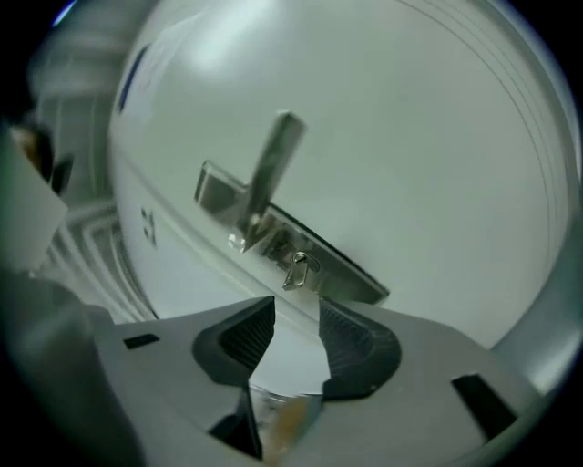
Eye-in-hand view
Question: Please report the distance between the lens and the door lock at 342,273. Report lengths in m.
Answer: About 0.172 metres.

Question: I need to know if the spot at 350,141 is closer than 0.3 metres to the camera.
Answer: Yes

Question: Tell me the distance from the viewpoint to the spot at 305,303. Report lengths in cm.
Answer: Roughly 20.1 centimetres from the viewpoint.

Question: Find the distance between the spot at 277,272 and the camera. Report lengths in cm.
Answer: Looks like 19.5 centimetres.

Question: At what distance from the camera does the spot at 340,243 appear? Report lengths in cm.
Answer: Looks like 16.9 centimetres.

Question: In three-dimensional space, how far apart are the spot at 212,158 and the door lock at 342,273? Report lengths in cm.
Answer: Estimated: 24.2 centimetres.

